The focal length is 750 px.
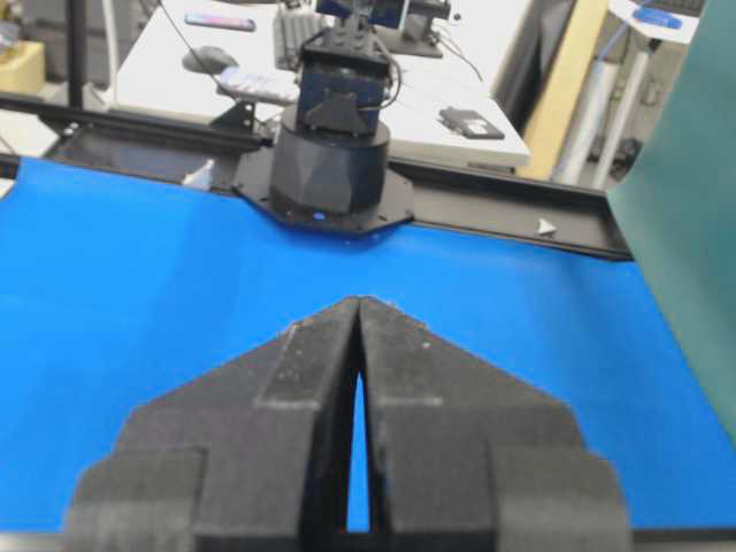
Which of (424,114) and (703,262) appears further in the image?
(424,114)

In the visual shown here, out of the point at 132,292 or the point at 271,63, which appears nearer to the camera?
the point at 132,292

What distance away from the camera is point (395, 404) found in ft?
0.302

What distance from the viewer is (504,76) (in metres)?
2.657

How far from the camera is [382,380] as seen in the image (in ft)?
0.333

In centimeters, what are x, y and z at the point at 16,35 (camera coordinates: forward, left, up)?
(309.0, 143.4, 104.0)

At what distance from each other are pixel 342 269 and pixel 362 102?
178mm

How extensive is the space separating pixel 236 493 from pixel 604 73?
9.520ft

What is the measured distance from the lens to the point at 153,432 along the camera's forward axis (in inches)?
3.30

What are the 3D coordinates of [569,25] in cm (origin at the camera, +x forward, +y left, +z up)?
(257.4, -71.4, 89.7)

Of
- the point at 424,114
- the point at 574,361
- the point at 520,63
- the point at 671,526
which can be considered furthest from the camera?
the point at 520,63

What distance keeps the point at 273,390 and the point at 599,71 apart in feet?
9.445

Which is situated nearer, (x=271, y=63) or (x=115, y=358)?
(x=115, y=358)

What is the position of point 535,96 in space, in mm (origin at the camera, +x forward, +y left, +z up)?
(2697, -623, 686)

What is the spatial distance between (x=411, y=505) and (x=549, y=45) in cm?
274.9

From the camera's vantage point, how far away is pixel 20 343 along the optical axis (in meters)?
0.559

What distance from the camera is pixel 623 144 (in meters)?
2.987

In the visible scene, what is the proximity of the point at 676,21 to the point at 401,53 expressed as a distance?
1312mm

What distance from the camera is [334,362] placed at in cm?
11.0

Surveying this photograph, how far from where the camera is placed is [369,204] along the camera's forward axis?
31.85 inches

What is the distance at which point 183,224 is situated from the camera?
0.743 m

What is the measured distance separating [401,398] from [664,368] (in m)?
0.655

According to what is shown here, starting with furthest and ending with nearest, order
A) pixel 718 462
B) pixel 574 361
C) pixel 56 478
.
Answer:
pixel 574 361 → pixel 718 462 → pixel 56 478
